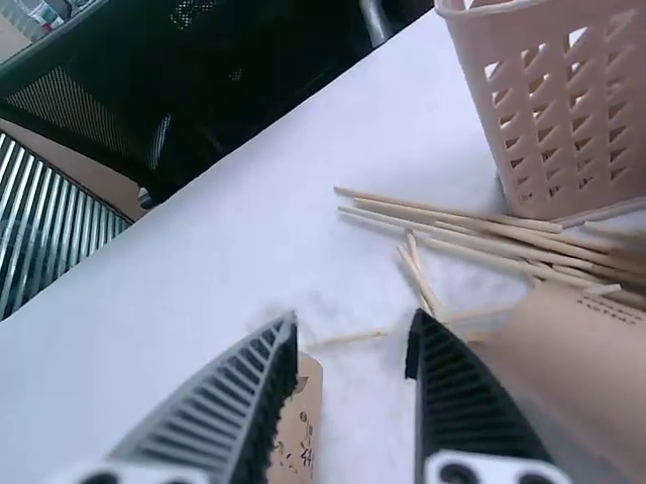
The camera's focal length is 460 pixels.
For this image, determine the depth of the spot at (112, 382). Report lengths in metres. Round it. 0.36
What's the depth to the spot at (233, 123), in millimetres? 675
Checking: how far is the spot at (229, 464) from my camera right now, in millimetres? 83
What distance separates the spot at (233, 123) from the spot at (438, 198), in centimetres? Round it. 44
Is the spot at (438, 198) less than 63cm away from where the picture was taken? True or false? True
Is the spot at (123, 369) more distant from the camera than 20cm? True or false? True
